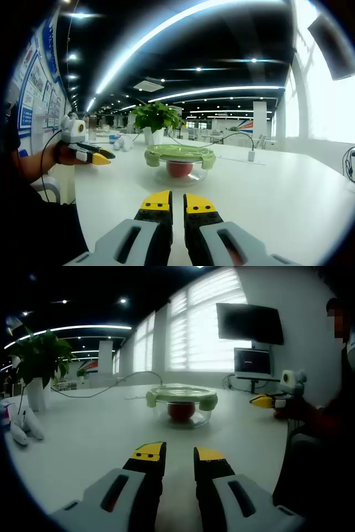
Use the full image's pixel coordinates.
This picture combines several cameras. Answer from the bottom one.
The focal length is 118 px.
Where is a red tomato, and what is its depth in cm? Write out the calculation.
Pixel: (181, 411)
Edges: (168, 412), (194, 412)
Size in pixels = 194 - 168 = 26 px
Physical size ≈ 6.4 cm
Distance from the camera = focal length * physical size / size in pixels = 118 * 6.4 / 26 = 29.0 cm
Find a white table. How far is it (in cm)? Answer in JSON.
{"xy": [100, 432], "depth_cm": 19.1}
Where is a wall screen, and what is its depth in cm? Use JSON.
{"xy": [249, 321], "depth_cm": 74.6}
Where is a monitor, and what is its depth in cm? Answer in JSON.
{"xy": [252, 363], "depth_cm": 87.2}
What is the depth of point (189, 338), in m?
1.870
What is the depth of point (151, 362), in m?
3.026
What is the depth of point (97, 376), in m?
1.323
